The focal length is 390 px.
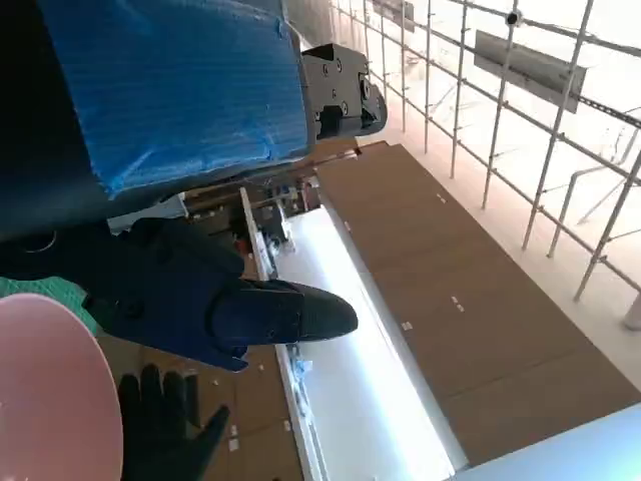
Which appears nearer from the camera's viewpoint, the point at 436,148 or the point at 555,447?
the point at 555,447

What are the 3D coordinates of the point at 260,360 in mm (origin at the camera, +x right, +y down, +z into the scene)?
(-332, 666, 2225)

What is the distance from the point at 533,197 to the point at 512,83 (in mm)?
831

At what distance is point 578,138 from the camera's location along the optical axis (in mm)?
2476

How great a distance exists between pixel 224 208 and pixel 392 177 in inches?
58.33

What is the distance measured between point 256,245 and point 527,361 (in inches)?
79.18

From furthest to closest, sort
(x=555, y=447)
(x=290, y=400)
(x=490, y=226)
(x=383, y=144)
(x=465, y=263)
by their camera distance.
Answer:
(x=383, y=144), (x=490, y=226), (x=465, y=263), (x=290, y=400), (x=555, y=447)

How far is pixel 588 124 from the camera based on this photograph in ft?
7.842

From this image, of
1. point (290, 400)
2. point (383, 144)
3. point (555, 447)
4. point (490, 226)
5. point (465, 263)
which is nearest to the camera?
point (555, 447)

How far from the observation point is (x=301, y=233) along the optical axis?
3.349 meters

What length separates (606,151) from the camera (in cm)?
232.9

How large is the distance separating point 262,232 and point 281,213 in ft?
0.870

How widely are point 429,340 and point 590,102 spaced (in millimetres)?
1711

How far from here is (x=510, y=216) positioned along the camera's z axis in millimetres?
3068

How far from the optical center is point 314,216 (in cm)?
349.8

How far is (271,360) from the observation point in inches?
87.31

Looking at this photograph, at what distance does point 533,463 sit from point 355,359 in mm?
1555

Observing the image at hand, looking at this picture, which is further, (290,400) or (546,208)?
(546,208)

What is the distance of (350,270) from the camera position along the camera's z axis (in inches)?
115.15

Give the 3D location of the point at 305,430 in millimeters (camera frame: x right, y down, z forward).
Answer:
(-70, 969, 2019)

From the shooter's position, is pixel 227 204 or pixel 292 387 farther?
pixel 227 204

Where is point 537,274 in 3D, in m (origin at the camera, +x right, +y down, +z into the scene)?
(1.485, 0.213, 2.658)

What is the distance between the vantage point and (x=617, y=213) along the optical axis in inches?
88.88
